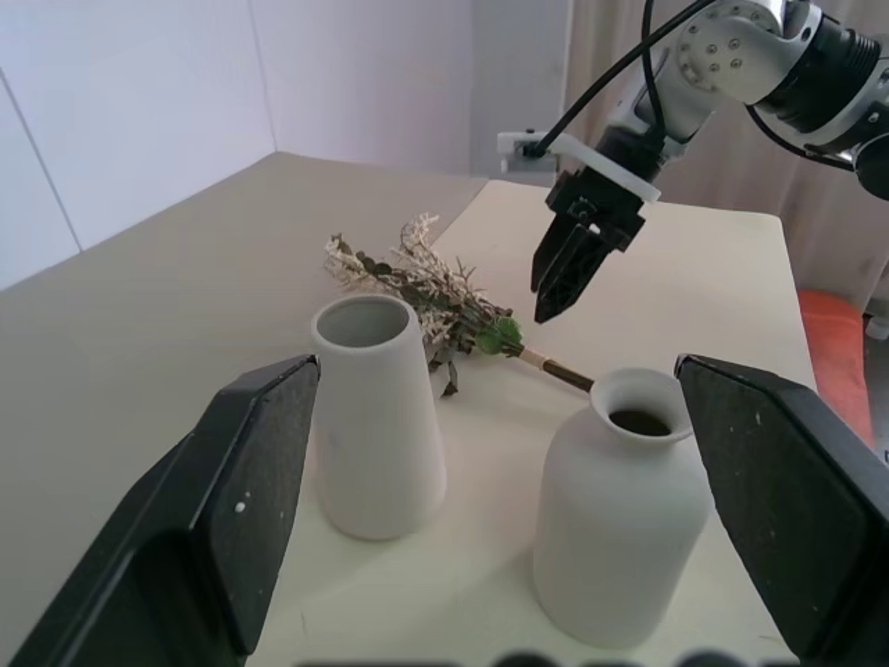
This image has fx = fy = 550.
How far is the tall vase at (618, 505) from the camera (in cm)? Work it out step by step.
Physical size ≈ 7.3 cm
Endpoints: (543, 476), (696, 537)
Size in pixels = sqrt((696 - 543)^2 + (537 - 476)^2) = 165 px
Depth = focal length * physical size / size in pixels = 550 * 7.3 / 165 = 24.3 cm
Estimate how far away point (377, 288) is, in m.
0.483
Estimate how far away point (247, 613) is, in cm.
6.8
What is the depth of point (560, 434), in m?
0.259
